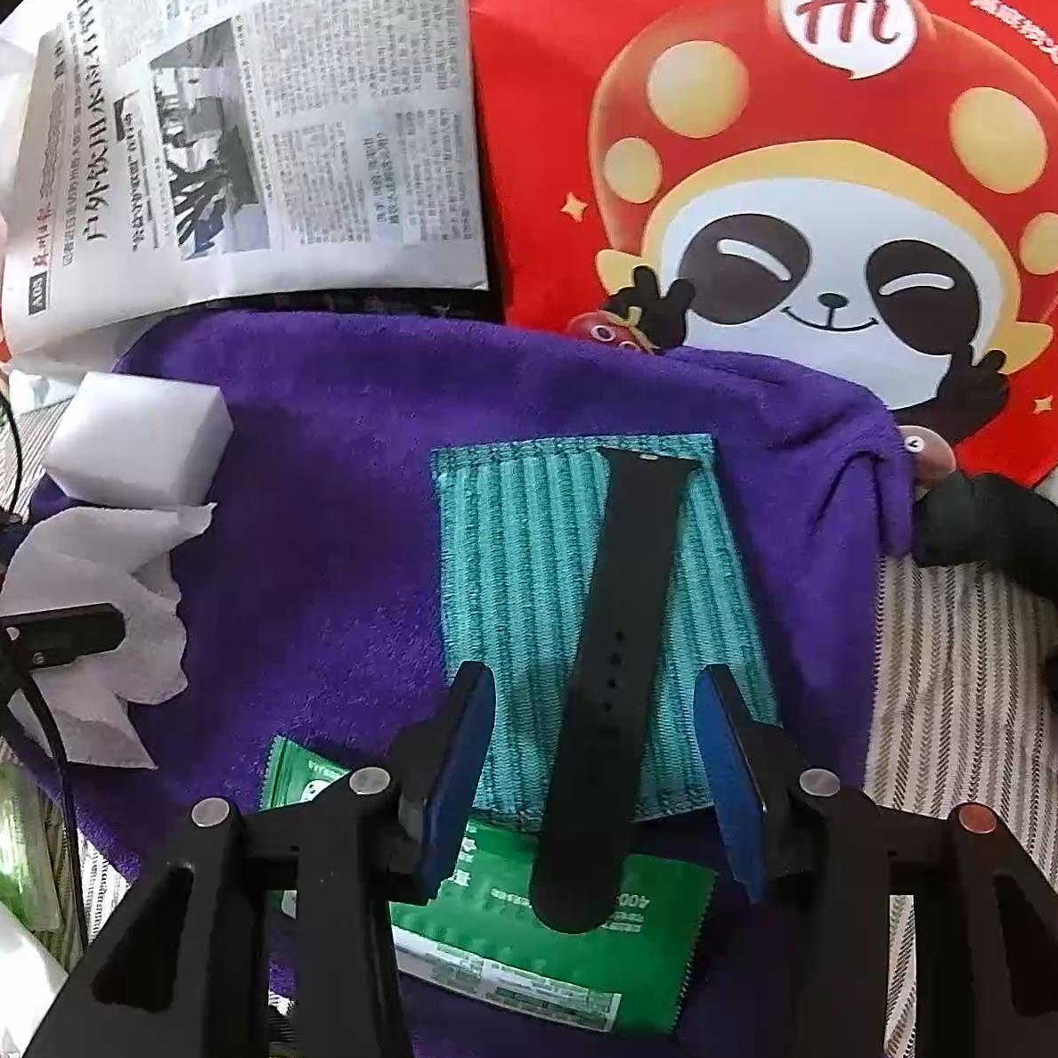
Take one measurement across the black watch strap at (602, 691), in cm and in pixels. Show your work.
Actual size ≈ 2.1 cm
Opposite edges: (568, 686), (652, 699)
Apparent size = sqrt((652 - 568)^2 + (699 - 686)^2) = 85 px
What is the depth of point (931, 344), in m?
0.140
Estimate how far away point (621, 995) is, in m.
0.100
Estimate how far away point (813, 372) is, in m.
0.160
